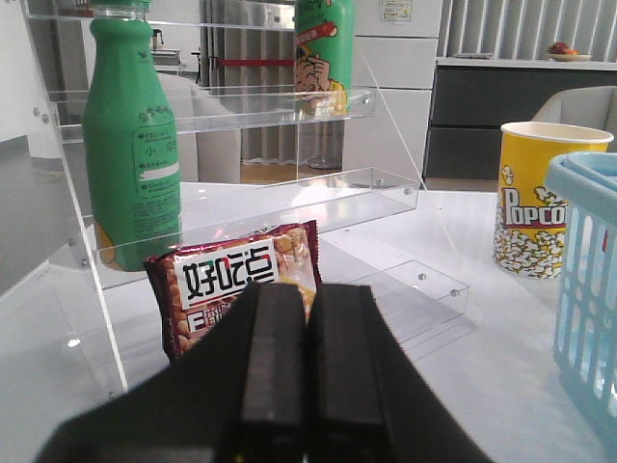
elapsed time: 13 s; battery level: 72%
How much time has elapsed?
13 seconds

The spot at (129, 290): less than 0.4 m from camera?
no

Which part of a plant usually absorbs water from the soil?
The roots usually absorb water from the soil.

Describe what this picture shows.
A dark gripper faces a white table with a clear tiered shelf, green bottles, a snack packet, a yellow popcorn tub and a light blue basket, with cabinets in the background.

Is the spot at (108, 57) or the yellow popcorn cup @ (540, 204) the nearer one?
spot at (108, 57)

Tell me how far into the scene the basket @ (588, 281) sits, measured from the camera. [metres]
0.353

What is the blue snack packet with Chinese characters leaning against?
The snack packet with Chinese characters is dark red or brown, not blue, and it is by the clear shelf.

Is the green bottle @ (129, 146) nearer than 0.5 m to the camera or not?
yes

